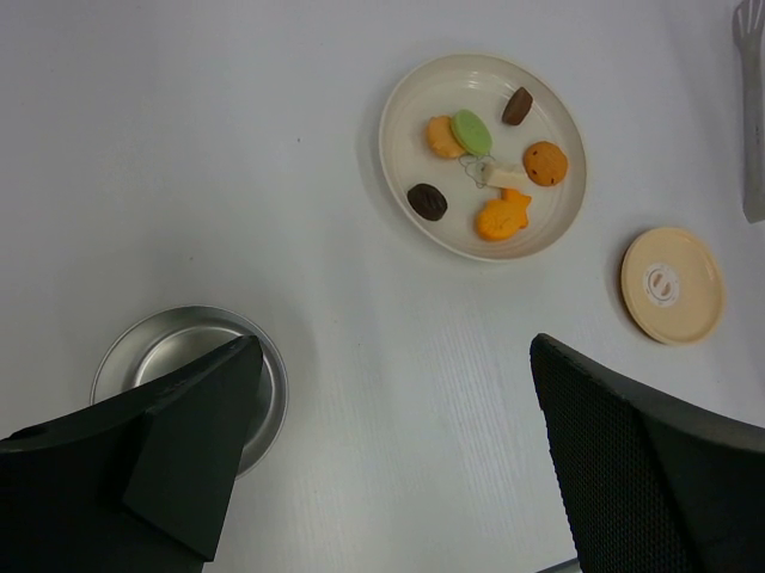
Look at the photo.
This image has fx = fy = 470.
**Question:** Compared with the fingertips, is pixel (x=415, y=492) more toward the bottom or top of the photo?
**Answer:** Bottom

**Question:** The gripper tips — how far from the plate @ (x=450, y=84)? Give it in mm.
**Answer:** 354

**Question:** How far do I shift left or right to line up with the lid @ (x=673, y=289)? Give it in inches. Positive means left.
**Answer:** -10.7

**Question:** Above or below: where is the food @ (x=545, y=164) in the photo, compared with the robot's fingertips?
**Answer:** Above

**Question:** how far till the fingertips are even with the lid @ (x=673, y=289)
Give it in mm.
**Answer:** 207

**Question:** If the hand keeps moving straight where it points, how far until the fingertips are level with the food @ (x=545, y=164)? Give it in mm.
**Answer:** 289

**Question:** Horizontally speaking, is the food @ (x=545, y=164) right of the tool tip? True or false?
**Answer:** True

